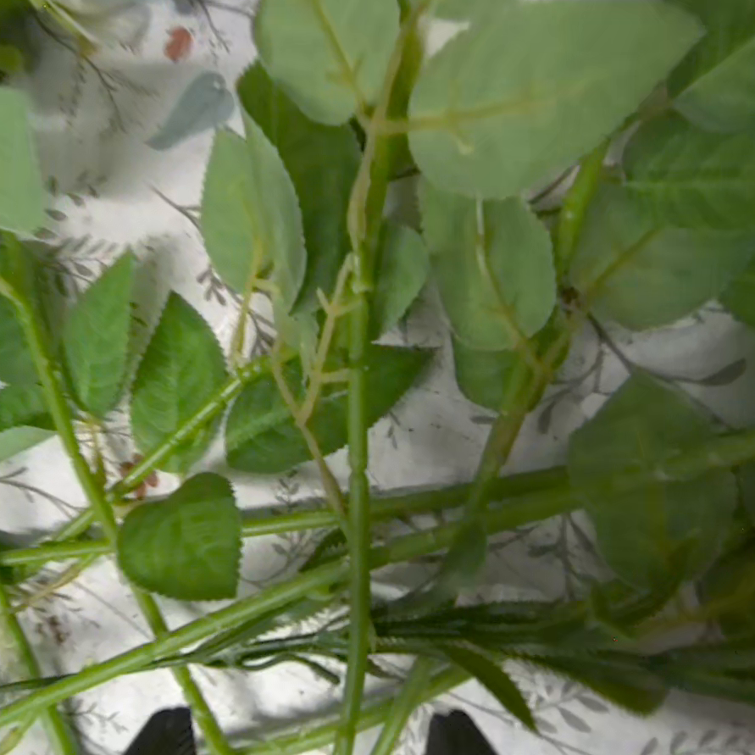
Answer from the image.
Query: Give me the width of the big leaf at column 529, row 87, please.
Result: approximately 2.9 centimeters
